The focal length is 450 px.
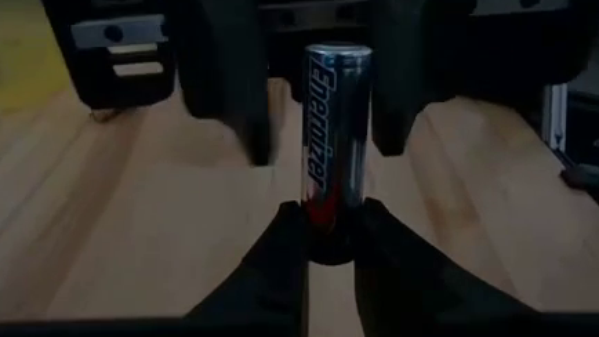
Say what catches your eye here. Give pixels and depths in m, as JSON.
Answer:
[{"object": "battery", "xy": [334, 141], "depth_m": 0.095}]

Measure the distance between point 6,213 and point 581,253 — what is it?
44.1cm

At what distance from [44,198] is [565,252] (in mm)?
407

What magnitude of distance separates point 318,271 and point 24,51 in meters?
0.30

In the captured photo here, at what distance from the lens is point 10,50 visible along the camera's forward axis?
1.177 feet

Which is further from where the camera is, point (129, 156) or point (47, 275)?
point (129, 156)

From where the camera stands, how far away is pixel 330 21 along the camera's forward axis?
0.15 meters

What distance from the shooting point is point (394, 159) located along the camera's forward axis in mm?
447

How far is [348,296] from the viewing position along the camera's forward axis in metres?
0.29

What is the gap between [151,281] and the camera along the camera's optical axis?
26.6 cm

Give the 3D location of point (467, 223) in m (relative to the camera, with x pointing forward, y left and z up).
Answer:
(0.386, -0.143, -0.046)

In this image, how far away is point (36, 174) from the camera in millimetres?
316

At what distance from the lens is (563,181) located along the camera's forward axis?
0.49 meters

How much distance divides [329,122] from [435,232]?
29.6 cm

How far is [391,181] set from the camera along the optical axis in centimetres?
41.3

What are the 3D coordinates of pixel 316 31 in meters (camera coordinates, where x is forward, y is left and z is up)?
(0.160, -0.006, 0.050)

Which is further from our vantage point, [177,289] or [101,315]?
[177,289]

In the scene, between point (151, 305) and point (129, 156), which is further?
point (129, 156)
